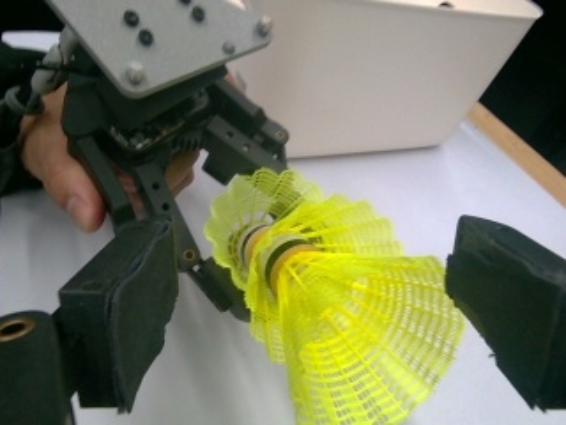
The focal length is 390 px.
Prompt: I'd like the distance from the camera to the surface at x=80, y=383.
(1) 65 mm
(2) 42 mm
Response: 1

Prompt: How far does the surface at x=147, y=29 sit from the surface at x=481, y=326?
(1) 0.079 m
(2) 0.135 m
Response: 2

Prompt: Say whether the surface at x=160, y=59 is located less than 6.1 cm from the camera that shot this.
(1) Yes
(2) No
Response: 2

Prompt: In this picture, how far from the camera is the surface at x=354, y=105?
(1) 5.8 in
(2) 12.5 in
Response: 2

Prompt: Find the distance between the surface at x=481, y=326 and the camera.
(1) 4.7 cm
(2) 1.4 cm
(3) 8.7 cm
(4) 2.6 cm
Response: 3

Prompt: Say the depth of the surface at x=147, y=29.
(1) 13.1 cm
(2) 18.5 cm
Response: 1

